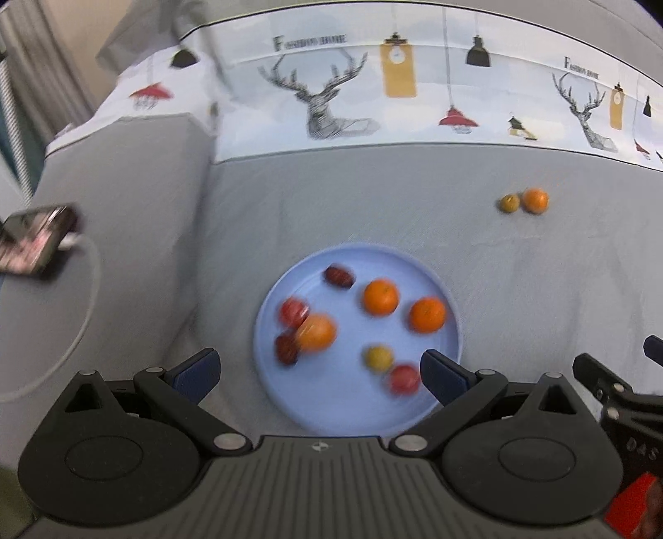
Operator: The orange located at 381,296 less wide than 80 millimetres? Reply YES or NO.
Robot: YES.
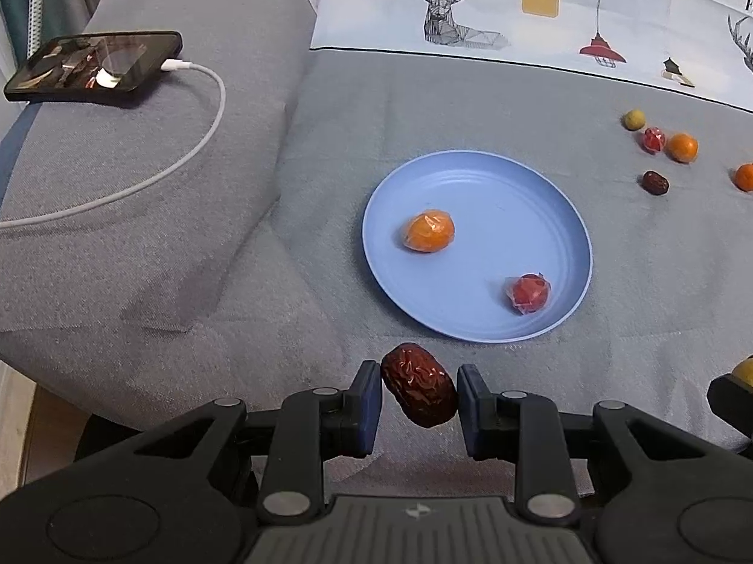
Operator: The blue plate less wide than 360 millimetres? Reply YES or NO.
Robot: YES.
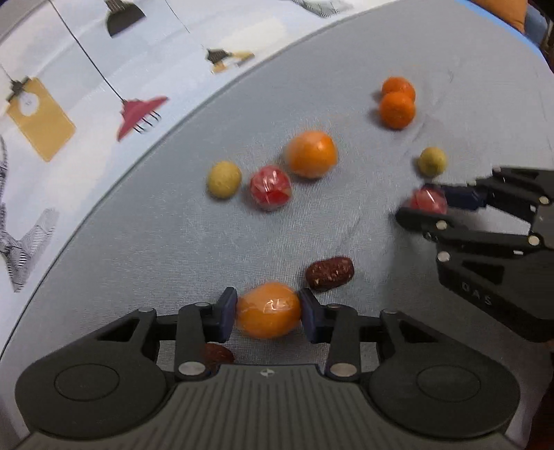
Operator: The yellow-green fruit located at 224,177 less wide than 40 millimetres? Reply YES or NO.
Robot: YES.
